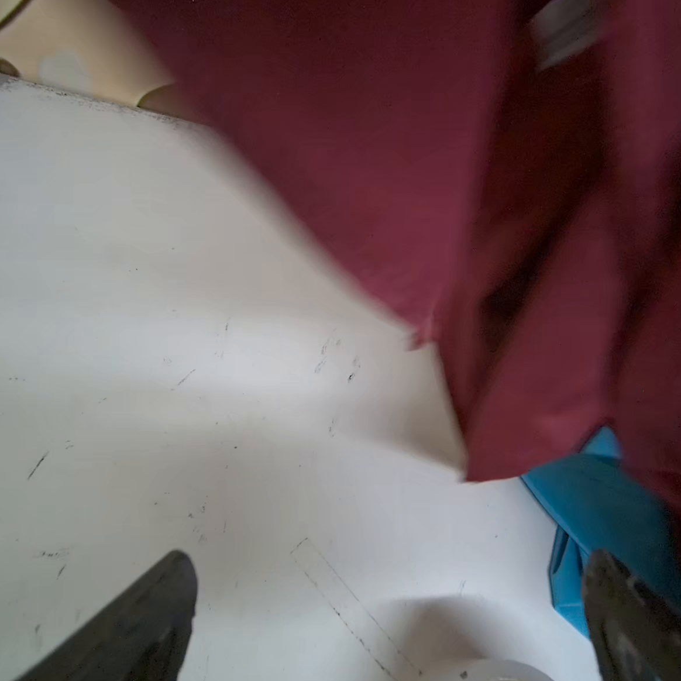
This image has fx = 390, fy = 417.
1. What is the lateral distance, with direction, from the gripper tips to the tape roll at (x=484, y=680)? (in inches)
Just about 1.9 in to the right.
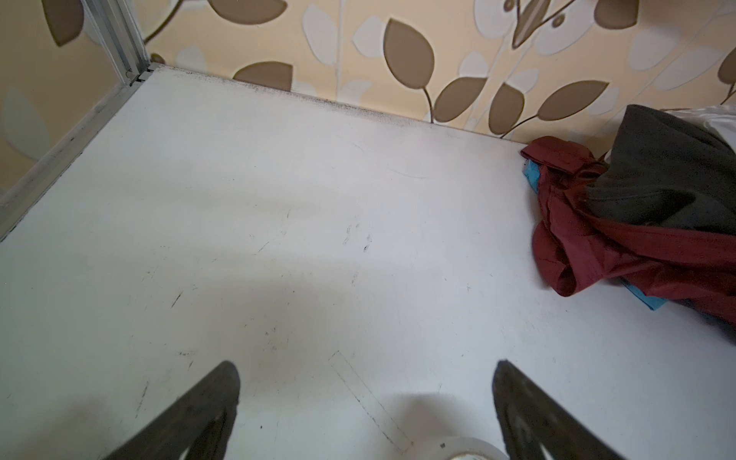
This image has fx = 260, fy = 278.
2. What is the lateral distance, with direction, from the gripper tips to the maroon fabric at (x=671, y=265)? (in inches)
Just about 14.3 in to the right.
